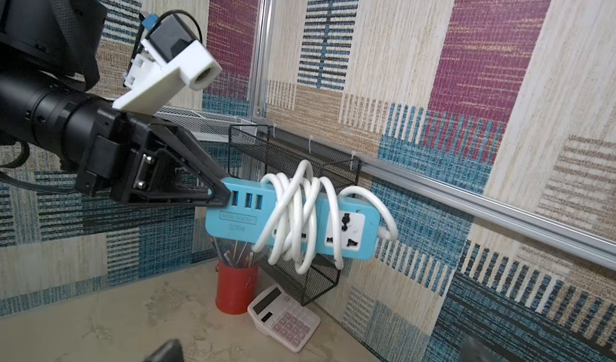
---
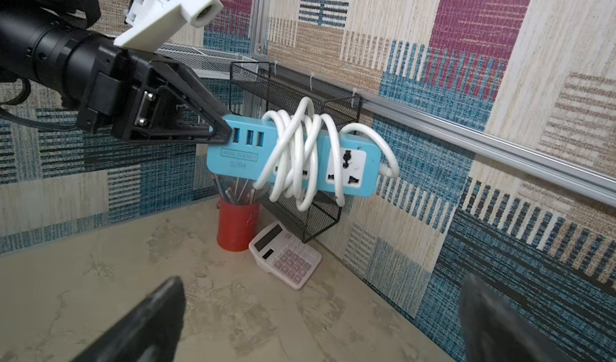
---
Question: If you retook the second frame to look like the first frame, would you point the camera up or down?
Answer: up

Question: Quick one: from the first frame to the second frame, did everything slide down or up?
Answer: up

